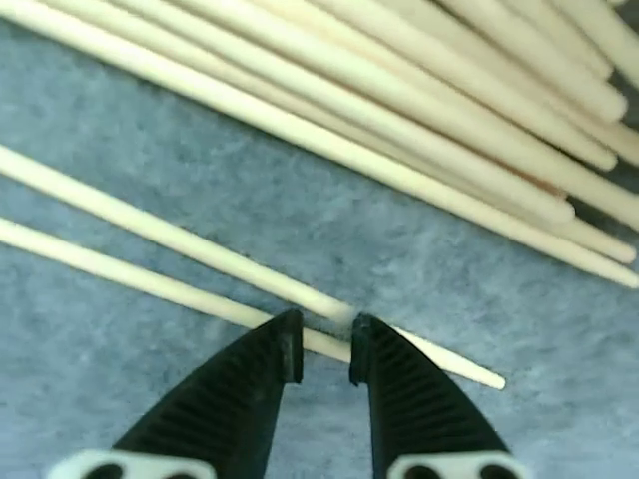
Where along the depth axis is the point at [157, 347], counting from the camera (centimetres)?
About 12.7 cm from the camera.

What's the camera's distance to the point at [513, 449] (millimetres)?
Roughly 152 mm.

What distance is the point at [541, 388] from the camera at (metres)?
The depth is 0.138 m.

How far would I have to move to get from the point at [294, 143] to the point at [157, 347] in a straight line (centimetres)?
About 7.2 cm.

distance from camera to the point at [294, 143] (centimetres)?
The point at [294, 143] sits about 9.7 cm away.

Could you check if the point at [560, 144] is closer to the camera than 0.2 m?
Yep.

